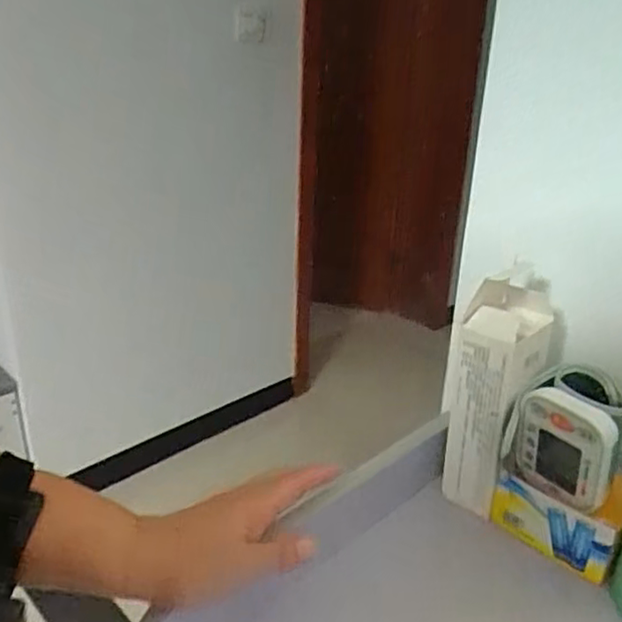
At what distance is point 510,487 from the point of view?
0.474 meters

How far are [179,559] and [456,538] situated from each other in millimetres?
229

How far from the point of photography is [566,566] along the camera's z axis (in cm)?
46.5

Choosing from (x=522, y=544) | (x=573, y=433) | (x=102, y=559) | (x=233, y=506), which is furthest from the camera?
(x=522, y=544)

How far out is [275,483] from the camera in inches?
16.85

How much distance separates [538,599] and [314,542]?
6.65 inches

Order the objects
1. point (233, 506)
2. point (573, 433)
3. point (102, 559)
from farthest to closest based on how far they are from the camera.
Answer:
point (573, 433)
point (233, 506)
point (102, 559)

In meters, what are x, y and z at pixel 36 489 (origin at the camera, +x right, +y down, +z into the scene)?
(-0.150, 0.098, 0.358)

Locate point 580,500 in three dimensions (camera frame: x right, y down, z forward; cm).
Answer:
(18.6, 13.2, 45.2)

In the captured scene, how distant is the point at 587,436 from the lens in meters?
0.430

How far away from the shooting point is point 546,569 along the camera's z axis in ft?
1.533

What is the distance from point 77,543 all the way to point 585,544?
331 mm

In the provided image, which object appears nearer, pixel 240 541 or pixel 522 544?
pixel 240 541

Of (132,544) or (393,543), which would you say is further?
(393,543)

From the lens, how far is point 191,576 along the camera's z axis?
36.6cm

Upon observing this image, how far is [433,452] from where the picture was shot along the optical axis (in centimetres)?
54.2

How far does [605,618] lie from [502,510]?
95mm

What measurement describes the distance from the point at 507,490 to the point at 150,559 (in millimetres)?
263

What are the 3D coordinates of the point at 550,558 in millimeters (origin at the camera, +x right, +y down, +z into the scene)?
(173, 179, 473)

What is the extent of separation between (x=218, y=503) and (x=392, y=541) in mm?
163

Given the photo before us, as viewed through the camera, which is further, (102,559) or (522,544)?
(522,544)

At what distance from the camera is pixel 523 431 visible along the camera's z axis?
1.537ft

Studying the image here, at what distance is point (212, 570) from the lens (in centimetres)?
37.4
